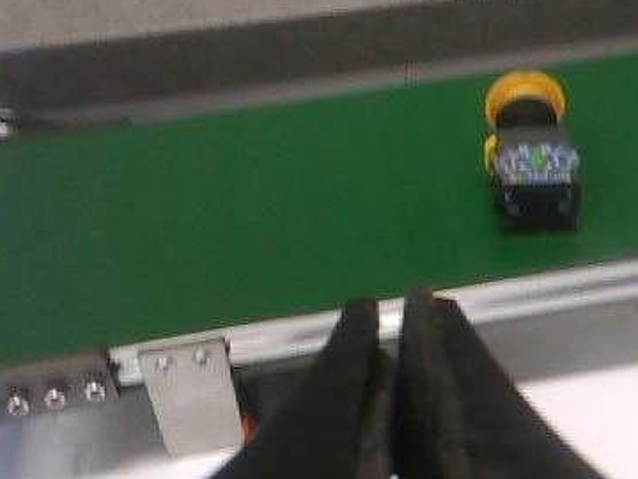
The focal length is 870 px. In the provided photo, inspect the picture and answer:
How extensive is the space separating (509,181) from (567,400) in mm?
111

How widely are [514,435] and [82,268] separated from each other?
1.083 ft

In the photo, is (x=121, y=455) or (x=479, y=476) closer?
(x=479, y=476)

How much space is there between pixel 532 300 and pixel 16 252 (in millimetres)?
226

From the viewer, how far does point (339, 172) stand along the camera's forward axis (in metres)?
0.418

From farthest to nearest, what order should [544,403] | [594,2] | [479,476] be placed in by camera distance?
[594,2]
[544,403]
[479,476]

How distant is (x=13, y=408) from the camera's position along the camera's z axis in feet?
1.170

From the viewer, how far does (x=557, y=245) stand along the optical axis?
36.9 cm

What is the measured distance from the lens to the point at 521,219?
1.215ft

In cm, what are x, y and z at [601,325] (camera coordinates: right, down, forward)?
(14.0, 4.3, 42.6)

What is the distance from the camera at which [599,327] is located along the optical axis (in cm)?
42.5

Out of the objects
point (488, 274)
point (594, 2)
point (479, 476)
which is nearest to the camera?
point (479, 476)

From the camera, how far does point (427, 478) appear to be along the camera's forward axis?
90mm

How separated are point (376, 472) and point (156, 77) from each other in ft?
1.460

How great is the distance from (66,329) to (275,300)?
0.083 meters

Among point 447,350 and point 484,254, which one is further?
point 484,254

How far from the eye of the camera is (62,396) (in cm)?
35.6

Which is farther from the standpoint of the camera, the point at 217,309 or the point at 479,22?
the point at 479,22

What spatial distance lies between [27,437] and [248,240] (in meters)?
0.134

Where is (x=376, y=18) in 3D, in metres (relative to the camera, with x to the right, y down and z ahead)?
(0.033, -0.127, 0.492)

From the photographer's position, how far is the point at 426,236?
0.382 m

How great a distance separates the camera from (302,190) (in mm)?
412

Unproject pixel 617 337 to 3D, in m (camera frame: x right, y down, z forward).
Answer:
(0.146, 0.048, 0.420)
